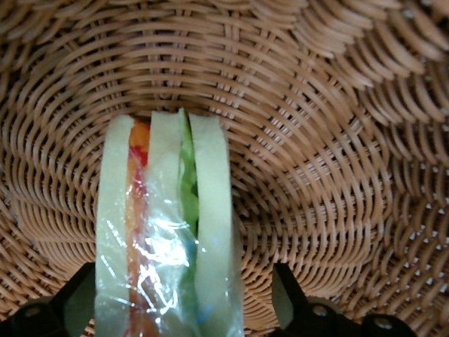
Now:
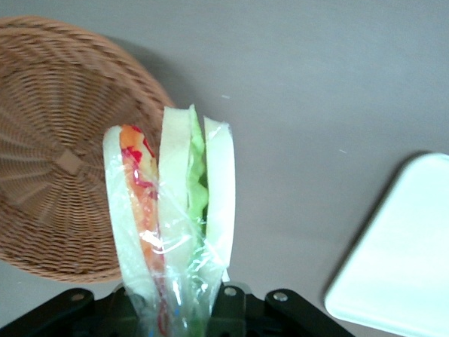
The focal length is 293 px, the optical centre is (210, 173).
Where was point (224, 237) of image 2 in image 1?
moved
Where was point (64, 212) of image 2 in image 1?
hidden
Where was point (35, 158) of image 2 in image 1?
hidden
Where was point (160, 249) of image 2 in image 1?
moved
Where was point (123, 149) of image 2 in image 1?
moved
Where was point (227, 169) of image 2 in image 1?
moved
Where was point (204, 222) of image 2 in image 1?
moved
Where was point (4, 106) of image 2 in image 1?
[84, 76]
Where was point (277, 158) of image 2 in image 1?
out of view
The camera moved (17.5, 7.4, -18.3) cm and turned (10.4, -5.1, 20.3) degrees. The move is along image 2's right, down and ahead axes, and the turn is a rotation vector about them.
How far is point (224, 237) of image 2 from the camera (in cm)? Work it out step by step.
In image 1: it moved, so can't triangulate
Depth: about 11.5 cm
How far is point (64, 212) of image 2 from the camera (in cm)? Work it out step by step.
In image 1: hidden, so can't triangulate
Depth: about 36.8 cm
